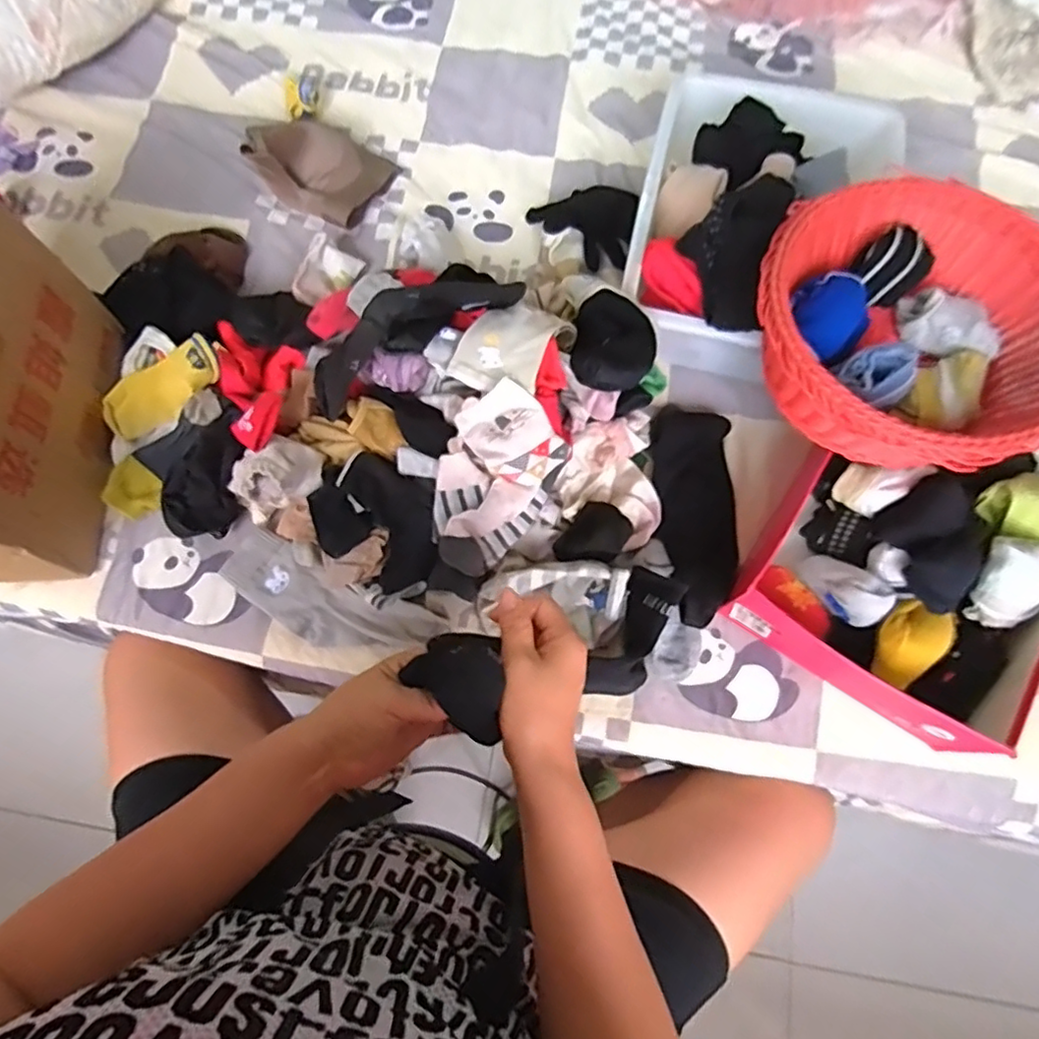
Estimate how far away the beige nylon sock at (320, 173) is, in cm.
79.1
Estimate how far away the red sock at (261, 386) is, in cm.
66.2
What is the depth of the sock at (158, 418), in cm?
65.6
